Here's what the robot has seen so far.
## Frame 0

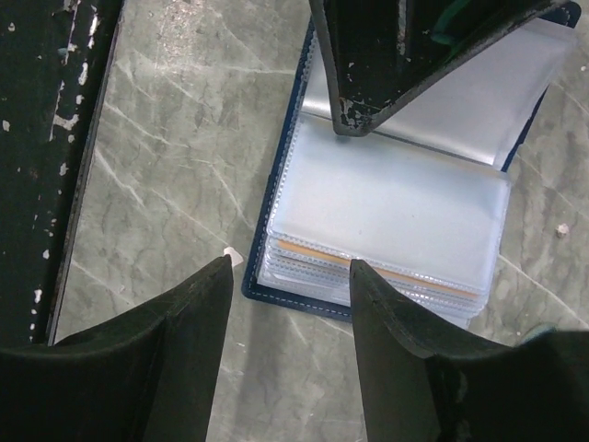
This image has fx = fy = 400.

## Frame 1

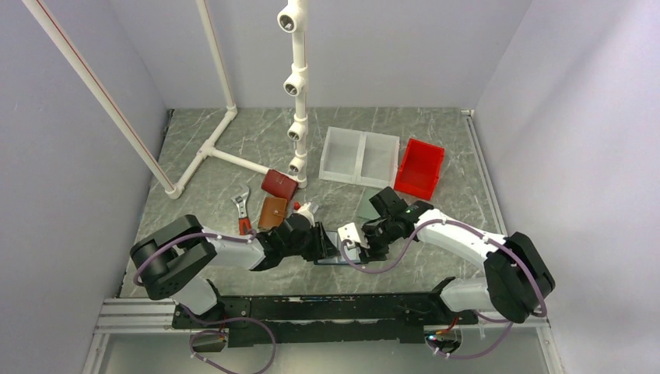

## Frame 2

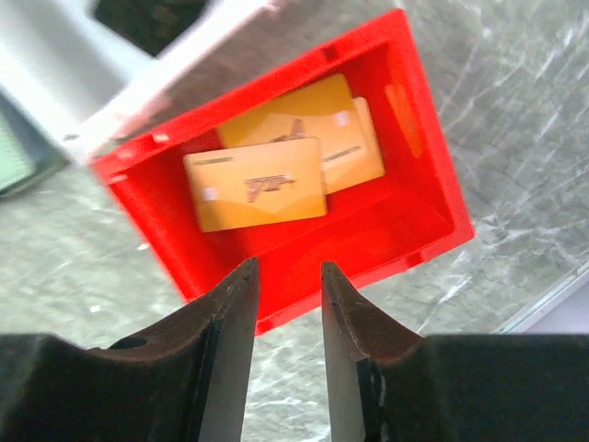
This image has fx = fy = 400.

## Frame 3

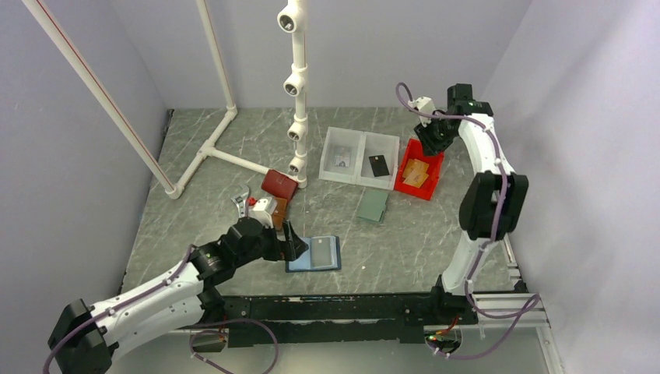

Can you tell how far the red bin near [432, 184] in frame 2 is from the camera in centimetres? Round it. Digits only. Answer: 21
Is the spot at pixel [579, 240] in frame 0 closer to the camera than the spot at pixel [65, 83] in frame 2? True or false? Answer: true
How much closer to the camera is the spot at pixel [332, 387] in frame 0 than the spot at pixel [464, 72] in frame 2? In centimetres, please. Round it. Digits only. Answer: 5
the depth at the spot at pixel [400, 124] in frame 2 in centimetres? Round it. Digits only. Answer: 22
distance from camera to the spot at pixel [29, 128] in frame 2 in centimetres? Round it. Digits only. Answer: 23
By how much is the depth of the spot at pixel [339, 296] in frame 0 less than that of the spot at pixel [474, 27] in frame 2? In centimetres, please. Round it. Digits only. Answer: 6
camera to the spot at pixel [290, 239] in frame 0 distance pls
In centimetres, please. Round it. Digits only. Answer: 16
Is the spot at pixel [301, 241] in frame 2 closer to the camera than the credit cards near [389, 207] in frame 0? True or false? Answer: false
